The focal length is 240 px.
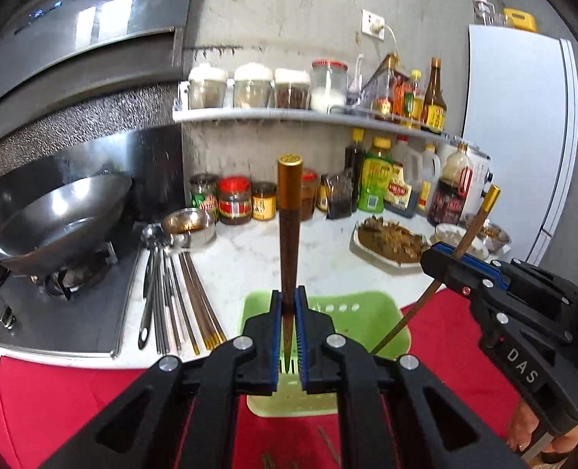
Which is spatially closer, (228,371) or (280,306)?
(228,371)

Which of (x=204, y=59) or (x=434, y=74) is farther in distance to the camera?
(x=434, y=74)

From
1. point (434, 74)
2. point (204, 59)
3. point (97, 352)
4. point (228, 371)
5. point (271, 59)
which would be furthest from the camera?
point (434, 74)

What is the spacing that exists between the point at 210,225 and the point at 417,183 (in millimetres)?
638

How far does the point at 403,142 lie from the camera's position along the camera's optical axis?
2.166 feet

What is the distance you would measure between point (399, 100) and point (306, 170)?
35.8 centimetres

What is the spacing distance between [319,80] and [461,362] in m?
0.626

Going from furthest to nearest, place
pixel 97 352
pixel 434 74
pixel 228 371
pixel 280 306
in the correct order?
1. pixel 434 74
2. pixel 97 352
3. pixel 280 306
4. pixel 228 371

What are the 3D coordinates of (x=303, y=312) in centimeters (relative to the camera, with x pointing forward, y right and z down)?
(10.0, 0.6, 3.4)

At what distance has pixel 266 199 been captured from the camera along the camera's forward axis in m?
0.599

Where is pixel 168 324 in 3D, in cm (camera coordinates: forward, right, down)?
(30.9, -18.4, 13.7)

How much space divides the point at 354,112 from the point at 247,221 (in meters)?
0.386

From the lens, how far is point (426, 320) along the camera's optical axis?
344 mm

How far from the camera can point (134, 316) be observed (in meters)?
0.310

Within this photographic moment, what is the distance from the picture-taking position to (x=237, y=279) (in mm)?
424

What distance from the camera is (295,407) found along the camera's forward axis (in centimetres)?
20.2

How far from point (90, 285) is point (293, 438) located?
435 mm

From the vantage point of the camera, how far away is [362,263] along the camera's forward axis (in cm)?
49.0

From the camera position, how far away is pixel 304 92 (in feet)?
1.490

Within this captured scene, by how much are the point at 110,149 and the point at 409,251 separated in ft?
2.502

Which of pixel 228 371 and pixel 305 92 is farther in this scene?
pixel 305 92

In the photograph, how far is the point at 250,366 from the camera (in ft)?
0.228

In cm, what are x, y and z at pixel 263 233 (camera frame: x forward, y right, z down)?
(57.1, -6.1, -0.1)
